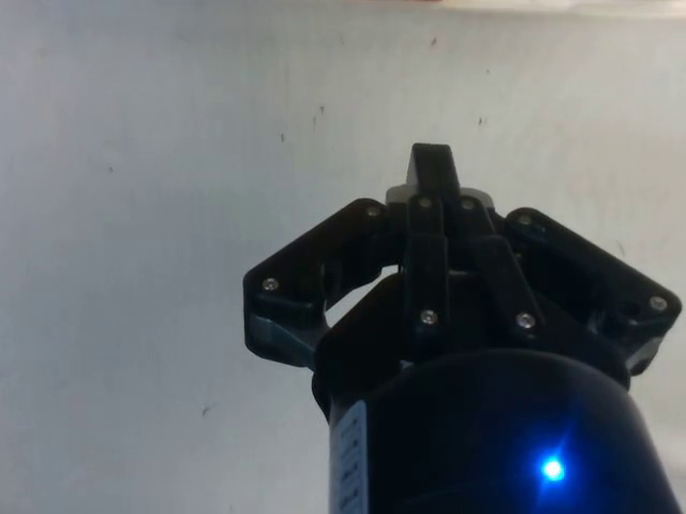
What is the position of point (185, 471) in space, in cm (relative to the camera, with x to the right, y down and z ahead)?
(-14.2, 18.2, 58.7)

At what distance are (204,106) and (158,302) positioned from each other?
0.158 metres

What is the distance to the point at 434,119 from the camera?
0.419 metres

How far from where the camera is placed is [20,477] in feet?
1.921

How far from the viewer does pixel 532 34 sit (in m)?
0.393

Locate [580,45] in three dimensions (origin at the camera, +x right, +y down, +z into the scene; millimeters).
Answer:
(142, -135, 397)

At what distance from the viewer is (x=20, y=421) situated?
550mm

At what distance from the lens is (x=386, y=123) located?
420 millimetres

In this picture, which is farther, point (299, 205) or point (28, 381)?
point (28, 381)

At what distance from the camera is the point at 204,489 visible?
60.1 cm

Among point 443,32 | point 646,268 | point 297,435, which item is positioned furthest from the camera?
point 297,435

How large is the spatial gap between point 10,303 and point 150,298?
0.103 m

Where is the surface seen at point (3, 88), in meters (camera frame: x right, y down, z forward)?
(-0.208, -0.110, 0.402)

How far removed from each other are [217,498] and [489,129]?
413 mm

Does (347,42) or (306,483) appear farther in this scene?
(306,483)

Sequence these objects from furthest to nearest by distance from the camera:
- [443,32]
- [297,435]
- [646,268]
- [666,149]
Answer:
[297,435] → [646,268] → [666,149] → [443,32]

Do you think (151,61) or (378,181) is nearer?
(151,61)

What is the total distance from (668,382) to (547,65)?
29.9 cm

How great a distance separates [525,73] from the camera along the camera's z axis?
405 mm

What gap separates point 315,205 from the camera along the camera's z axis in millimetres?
450

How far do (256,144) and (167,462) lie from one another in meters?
0.313

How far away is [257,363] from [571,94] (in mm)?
304

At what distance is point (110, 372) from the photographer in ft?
1.720
